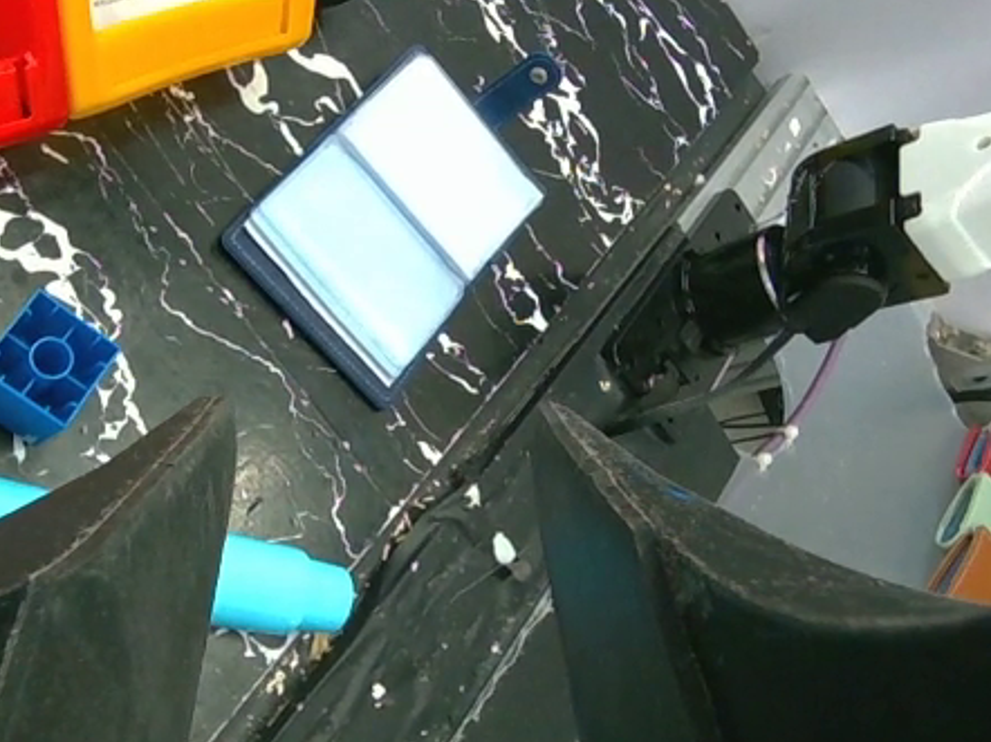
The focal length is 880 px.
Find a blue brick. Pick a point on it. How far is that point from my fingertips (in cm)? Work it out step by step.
Where the fingertips would meet: pixel (380, 421), depth ~ 14.9 cm
Blue brick: pixel (36, 379), depth ~ 26.7 cm
Ahead = object depth - fingertip depth = 26.7 - 14.9 = 11.8 cm
Right of the fingertips ~ -10.6 cm
Down from the fingertips ~ 0.2 cm
Total distance = sqrt(ahead**2 + right**2 + down**2) = sqrt(11.8**2 + (-10.6)**2 + 0.2**2) = 15.9 cm
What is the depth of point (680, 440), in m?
0.50
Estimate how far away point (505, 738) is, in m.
0.38
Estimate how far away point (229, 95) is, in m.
0.39
